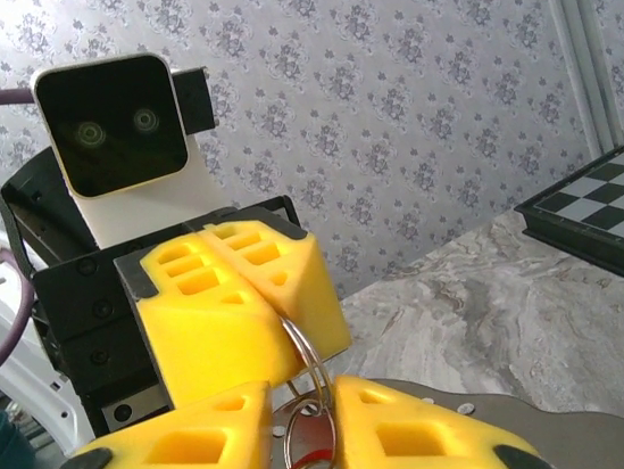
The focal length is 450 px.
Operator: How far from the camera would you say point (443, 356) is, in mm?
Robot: 511
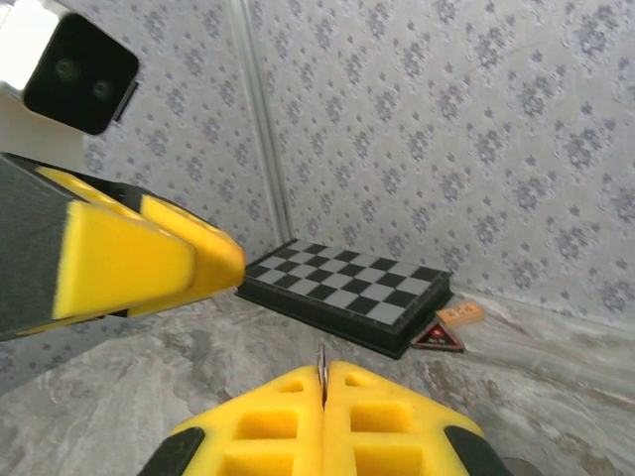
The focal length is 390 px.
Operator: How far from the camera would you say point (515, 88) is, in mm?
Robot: 508
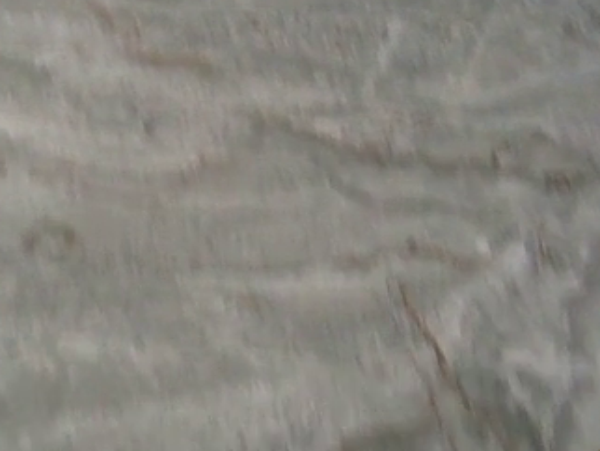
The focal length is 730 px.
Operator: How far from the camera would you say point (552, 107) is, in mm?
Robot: 274
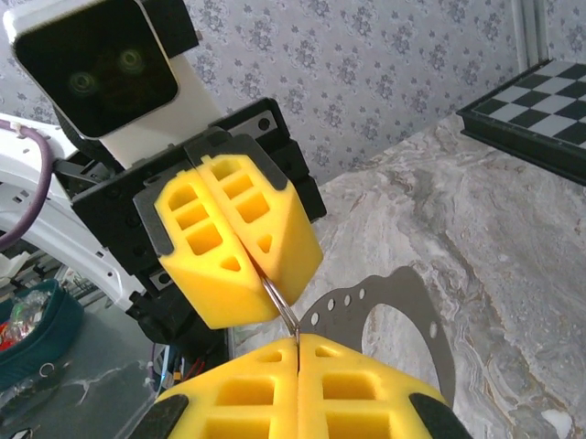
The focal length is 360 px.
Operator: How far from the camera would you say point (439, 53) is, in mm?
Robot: 698
